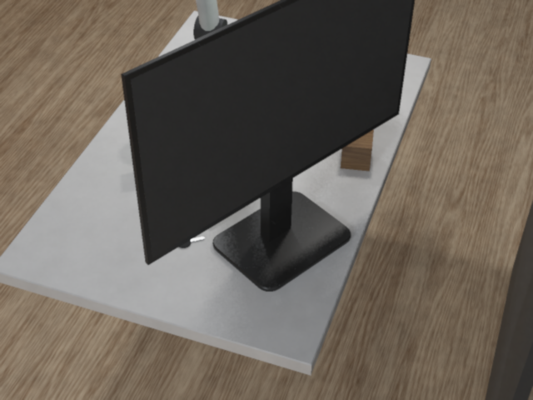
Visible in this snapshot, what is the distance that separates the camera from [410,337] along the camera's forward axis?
2.246m

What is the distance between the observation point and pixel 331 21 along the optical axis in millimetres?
1372

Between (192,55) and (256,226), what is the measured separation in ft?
1.682

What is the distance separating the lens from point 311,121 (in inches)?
58.37

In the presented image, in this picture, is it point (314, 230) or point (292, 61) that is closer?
point (292, 61)

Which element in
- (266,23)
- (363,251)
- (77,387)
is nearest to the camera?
(266,23)

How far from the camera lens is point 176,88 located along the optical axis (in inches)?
47.84

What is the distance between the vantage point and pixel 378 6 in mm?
1438

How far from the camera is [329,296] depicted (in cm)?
153.6

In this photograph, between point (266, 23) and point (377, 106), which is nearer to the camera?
point (266, 23)

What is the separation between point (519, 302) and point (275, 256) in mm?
507

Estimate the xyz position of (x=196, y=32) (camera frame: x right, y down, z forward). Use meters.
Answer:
(-0.147, -0.355, 1.865)

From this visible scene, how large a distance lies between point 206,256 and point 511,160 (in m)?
1.459

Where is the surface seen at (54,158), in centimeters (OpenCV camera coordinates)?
(-65.9, -12.8, 273.9)

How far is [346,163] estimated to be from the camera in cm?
176.9

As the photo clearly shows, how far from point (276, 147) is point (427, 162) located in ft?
4.518

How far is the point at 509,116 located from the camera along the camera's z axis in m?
2.910

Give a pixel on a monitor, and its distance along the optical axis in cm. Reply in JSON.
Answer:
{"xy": [261, 127], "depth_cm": 139.6}
